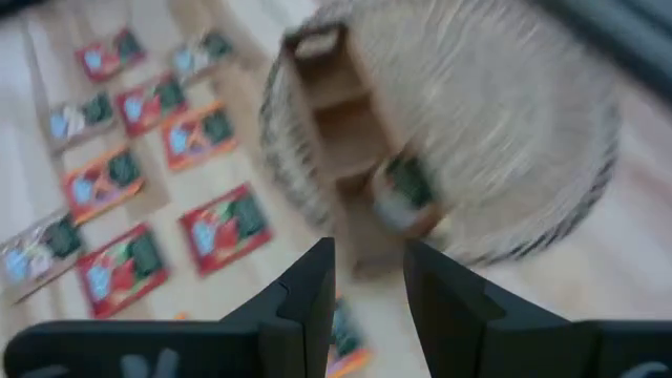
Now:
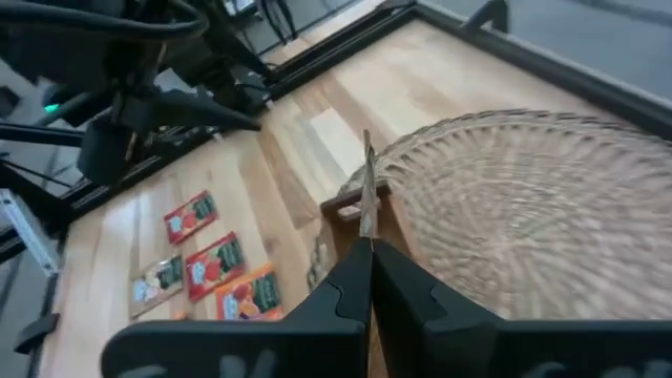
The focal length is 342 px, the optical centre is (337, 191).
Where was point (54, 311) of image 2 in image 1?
out of view
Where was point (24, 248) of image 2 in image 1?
out of view
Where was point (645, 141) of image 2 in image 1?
[544, 21]
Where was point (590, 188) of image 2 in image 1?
[502, 52]
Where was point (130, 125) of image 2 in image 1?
moved
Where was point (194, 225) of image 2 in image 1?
[119, 63]
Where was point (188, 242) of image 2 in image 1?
[113, 80]
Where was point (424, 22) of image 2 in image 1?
out of view
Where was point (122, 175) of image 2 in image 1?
moved
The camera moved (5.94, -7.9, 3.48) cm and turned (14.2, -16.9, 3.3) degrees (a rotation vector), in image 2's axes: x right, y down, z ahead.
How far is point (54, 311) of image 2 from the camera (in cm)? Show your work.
Same point in image 1: out of view, so can't triangulate
Depth ≈ 47.2 cm
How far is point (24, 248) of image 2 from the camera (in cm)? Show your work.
Same point in image 1: out of view, so can't triangulate
Depth ≈ 59.0 cm
